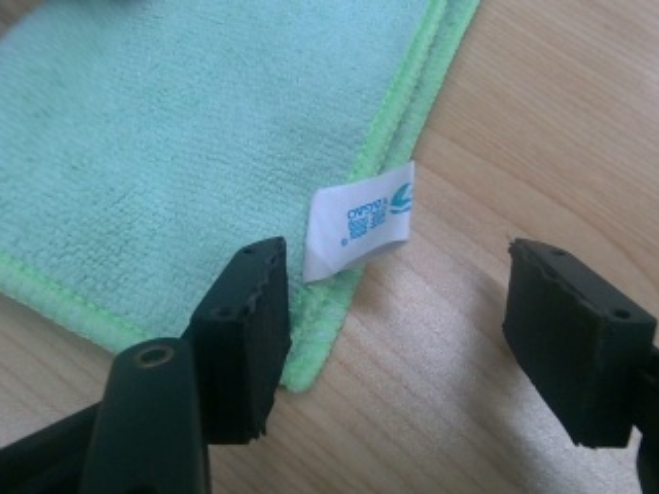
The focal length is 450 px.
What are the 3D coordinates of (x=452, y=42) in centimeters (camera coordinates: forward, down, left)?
(14.2, -6.7, -4.0)

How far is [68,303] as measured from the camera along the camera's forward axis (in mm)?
112

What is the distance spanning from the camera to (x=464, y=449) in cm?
9.8

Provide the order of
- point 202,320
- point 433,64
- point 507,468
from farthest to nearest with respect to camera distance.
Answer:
point 433,64 > point 507,468 > point 202,320

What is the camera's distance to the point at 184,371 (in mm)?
62

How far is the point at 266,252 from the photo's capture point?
3.47 inches

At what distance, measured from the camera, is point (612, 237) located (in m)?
0.114

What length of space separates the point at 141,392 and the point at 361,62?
115mm

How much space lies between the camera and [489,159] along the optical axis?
12.5 centimetres

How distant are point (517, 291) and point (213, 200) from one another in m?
0.071

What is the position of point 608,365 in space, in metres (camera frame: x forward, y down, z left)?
(0.063, 0.018, -0.041)

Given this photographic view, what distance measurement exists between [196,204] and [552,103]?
4.24 inches

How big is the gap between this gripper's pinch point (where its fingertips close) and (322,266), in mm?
18

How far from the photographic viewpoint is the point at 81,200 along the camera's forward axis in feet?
0.407

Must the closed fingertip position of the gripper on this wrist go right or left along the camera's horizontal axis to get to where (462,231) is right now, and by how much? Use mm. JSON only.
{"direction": "right", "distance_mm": 19}

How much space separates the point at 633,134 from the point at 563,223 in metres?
0.039

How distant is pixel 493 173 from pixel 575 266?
2.09 inches

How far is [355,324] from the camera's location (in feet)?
0.360

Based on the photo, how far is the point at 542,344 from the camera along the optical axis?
0.077m

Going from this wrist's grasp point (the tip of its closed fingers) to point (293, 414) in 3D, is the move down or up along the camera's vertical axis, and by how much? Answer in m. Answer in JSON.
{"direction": "down", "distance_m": 0.030}

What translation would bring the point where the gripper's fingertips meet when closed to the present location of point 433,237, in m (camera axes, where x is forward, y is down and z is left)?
(0.006, -0.011, -0.011)

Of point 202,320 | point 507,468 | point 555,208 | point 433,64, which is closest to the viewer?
point 202,320

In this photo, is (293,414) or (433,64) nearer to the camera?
(293,414)

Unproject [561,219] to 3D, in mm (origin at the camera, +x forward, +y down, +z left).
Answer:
(117, -8, -63)

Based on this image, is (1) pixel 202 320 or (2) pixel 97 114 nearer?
(1) pixel 202 320
